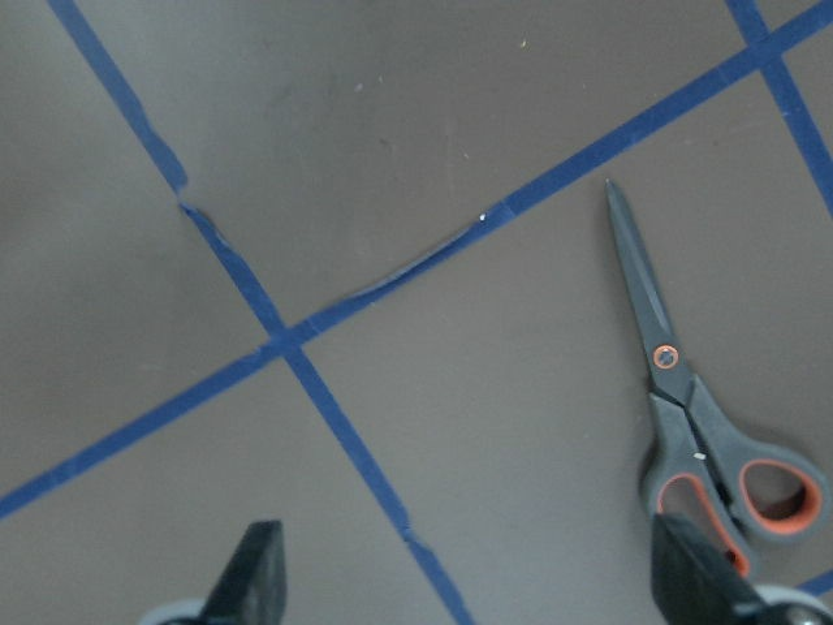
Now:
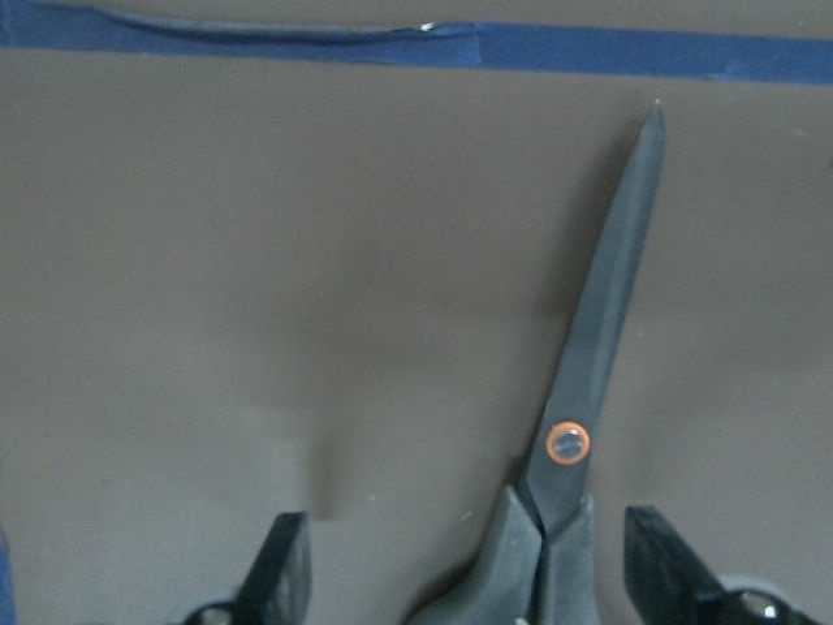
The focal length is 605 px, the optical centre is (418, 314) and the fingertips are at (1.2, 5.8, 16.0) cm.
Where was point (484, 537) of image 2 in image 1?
[653, 424]
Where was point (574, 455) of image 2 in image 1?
[672, 360]
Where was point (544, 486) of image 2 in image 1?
[668, 383]
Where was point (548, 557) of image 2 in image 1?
[691, 416]
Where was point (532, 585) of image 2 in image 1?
[692, 433]
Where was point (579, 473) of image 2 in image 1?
[680, 367]
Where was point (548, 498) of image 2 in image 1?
[673, 388]
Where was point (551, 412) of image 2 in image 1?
[648, 347]
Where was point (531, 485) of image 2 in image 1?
[661, 386]
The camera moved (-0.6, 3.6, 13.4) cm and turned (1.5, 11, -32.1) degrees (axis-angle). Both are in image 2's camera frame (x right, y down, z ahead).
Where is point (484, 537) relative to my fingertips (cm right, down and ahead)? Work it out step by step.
Match in image 1: (653, 424)
Lens distortion: small
Corrected for the turn = (653, 424) rotated by (-1.5, -11, 32.1) degrees = (441, 508)
Parallax in x = 441 - 484 = -43 px
Pixels from centre = 441 - 418 = 23 px
Depth = (focal length * move right - pixels from centre * move ahead) / parallax = (605 * (-0.6) - 23 * 13.4) / (-43) = (-363 - 308.2) / (-43) = -671.2 / (-43) = 15.6 cm
Right of the camera = (x - centre x) * depth / focal length = (484 - 418) * 15.6 / 605 = 1.7 cm
Down from the camera = (y - centre y) * depth / focal length = (537 - 314) * 15.6 / 605 = 5.8 cm
Offset = (right, down, depth) - fingertips = (1.7, 5.8, 15.6) - (1.2, 5.8, 16.0) = (0.5, 0.0, -0.4) cm
Between the fingers? yes
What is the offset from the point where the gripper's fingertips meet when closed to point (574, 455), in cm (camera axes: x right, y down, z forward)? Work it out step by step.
Match in image 1: (672, 360)
Lens distortion: small
Corrected for the turn = (672, 360) rotated by (-1.5, -11, 32.1) degrees = (487, 464)
Parallax in x = 487 - 574 = -87 px
Pixels from centre = 487 - 418 = 69 px
Depth = (focal length * move right - pixels from centre * move ahead) / parallax = (605 * (-0.6) - 69 * 13.4) / (-87) = (-363 - 924.6) / (-87) = -1287.6 / (-87) = 14.8 cm
Right of the camera = (x - centre x) * depth / focal length = (574 - 418) * 14.8 / 605 = 3.8 cm
Down from the camera = (y - centre y) * depth / focal length = (455 - 314) * 14.8 / 605 = 3.4 cm
Offset = (right, down, depth) - fingertips = (3.8, 3.4, 14.8) - (1.2, 5.8, 16.0) = (2.6, -2.4, -1.2) cm
Between the fingers? no
